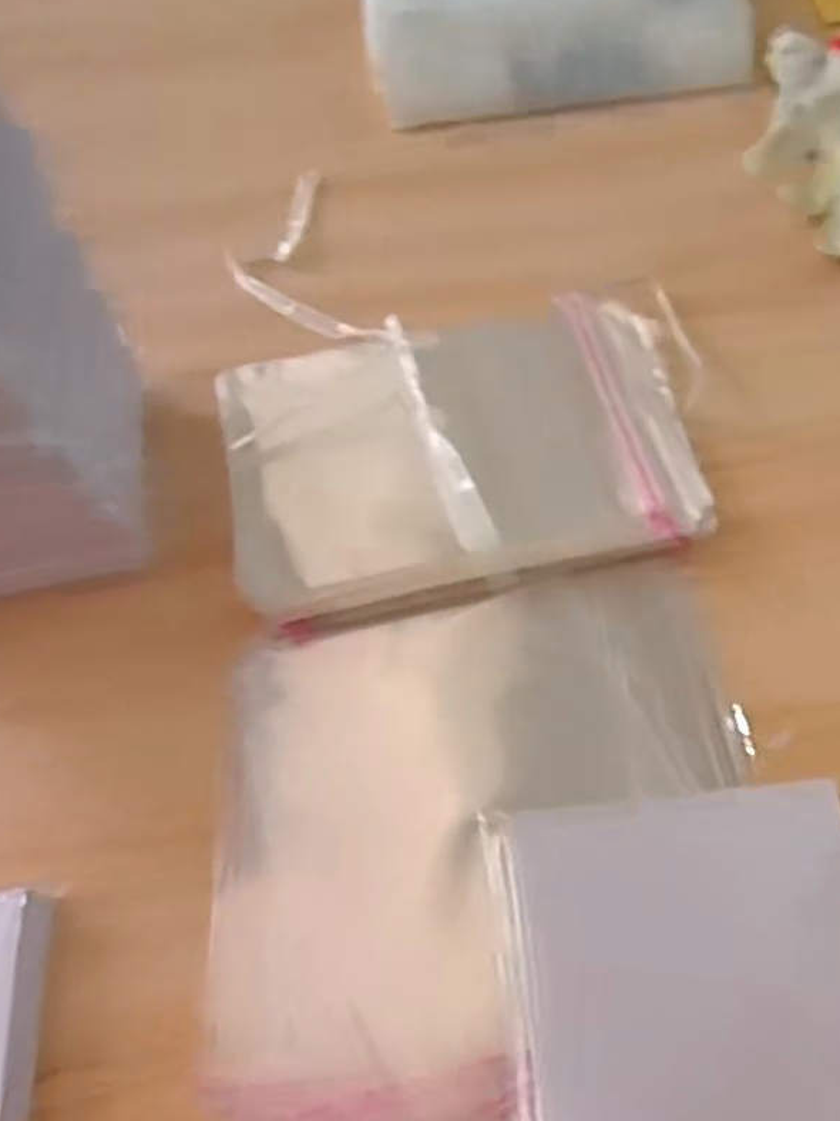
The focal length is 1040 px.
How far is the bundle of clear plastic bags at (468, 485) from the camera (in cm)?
60.8
